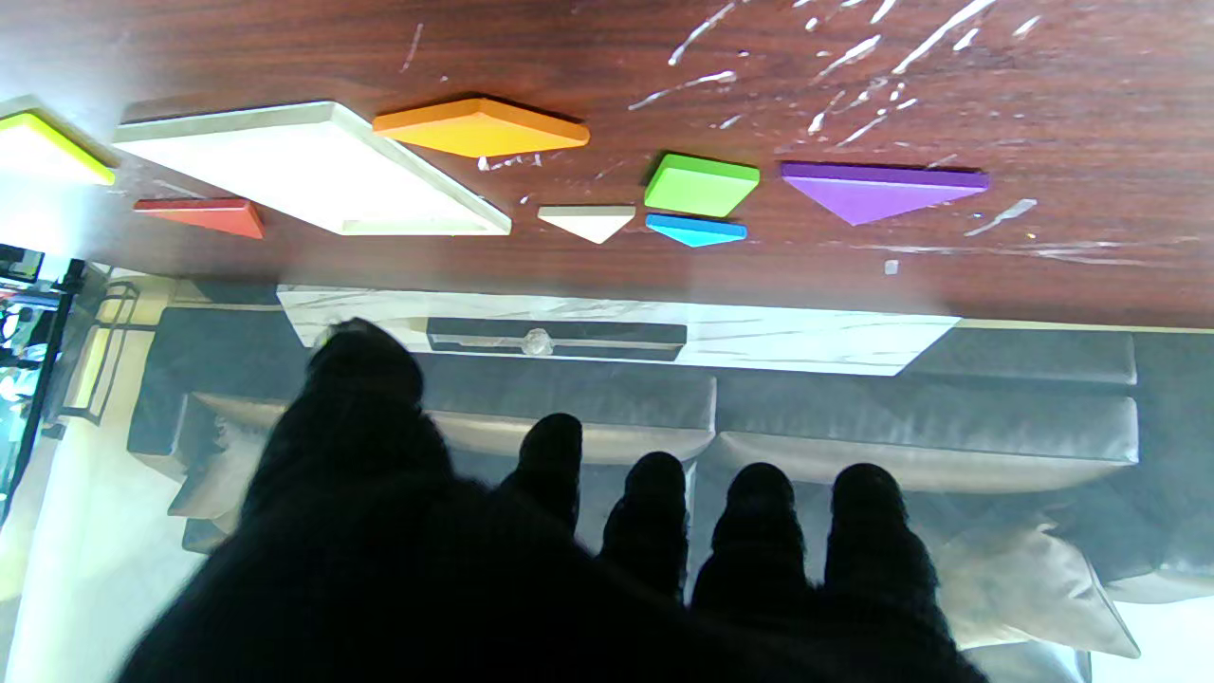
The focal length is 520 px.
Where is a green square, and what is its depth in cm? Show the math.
Pixel: (697, 186)
Edge pixels: (652, 178), (748, 194)
Apparent size = sqrt((748 - 652)^2 + (194 - 178)^2) = 97 px
True size ≈ 5.1 cm
Depth = focal length * true size / apparent size = 520 * 5.1 / 97 = 27.3 cm
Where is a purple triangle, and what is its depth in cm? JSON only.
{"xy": [870, 193], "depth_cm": 25.5}
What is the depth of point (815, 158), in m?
0.24
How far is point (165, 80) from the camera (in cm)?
22.4
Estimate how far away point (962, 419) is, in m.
0.59
